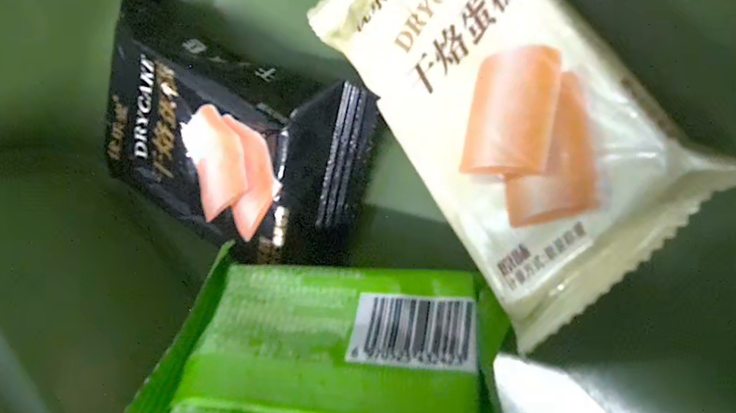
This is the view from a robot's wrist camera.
For the bright green packet at [317, 388] versus the black packet at [220, 129] in the camera frame, the vertical direction is down.
To place the pale yellow packet at [516, 111] at the bright green packet at [317, 388], the robot would have to move it horizontally to the left in the image.
For the bright green packet at [317, 388] versus the pale yellow packet at [516, 111] in the camera frame, the vertical direction is down.
Moving the black packet at [220, 129] over to the pale yellow packet at [516, 111] requires a horizontal shift in the frame to the right.
